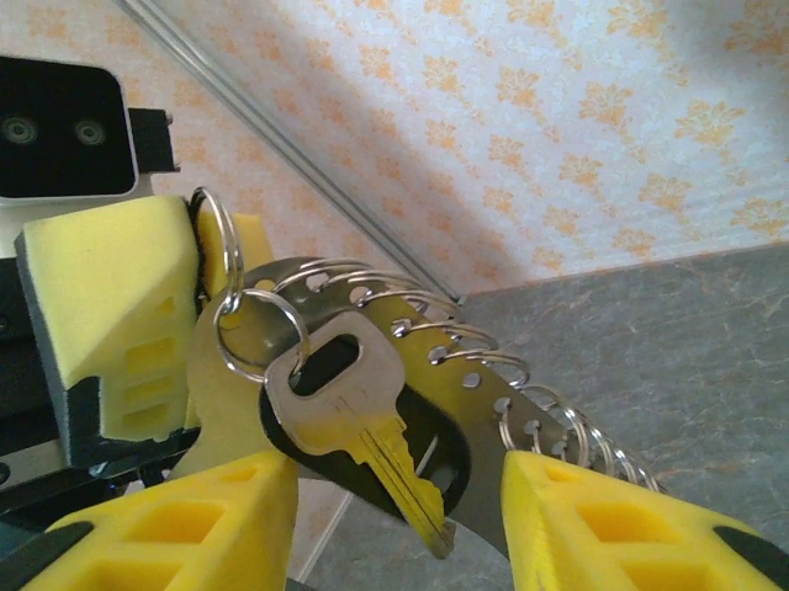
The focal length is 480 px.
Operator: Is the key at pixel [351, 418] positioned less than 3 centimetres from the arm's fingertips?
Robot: Yes.
